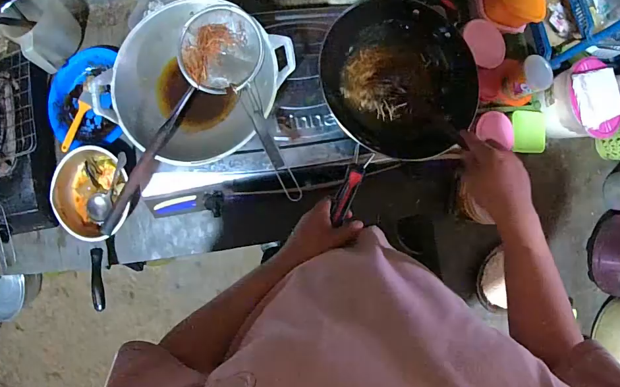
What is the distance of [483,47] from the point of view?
838 millimetres

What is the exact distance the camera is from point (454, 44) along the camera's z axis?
28.56 inches

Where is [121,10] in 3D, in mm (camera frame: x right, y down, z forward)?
(-475, -419, 830)

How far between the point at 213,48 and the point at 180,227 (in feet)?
1.32

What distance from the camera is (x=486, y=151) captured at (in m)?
0.52

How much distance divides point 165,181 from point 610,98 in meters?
1.04

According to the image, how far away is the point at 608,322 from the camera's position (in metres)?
0.96

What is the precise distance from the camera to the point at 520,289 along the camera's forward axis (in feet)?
1.53

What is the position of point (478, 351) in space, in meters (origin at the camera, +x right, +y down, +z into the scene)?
(0.136, 0.138, 0.304)

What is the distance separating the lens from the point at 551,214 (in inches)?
41.29

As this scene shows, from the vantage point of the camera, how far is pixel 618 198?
98.5 centimetres

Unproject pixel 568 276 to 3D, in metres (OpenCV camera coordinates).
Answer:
(0.772, 0.274, 1.033)

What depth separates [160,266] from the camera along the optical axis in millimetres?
1507

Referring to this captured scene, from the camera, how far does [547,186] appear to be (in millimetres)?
1042
